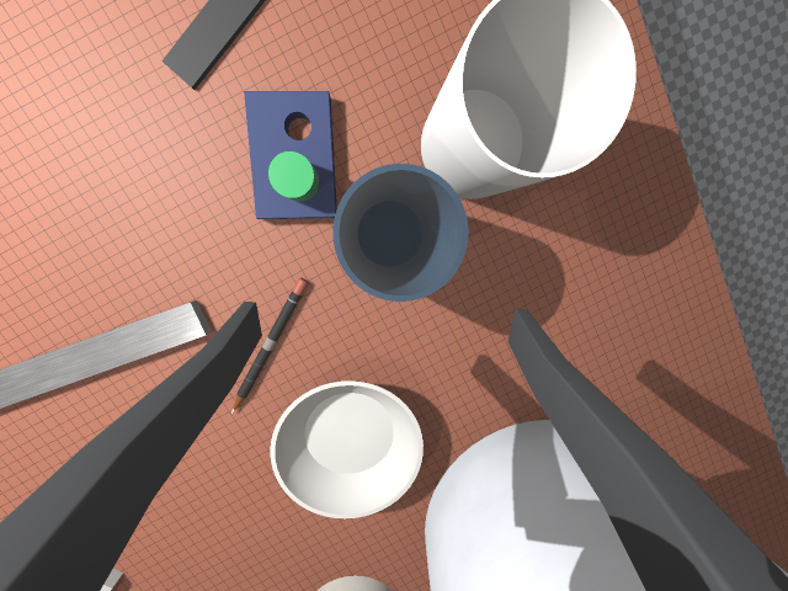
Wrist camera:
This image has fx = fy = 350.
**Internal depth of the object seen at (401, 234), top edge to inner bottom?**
9 cm

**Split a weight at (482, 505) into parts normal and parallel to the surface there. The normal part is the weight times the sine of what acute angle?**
3°

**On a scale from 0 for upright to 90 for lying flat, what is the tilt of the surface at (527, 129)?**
2°

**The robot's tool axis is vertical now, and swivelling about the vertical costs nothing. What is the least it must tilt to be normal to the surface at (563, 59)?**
90°

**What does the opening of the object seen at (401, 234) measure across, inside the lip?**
6 cm

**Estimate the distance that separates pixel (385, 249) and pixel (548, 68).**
15 cm

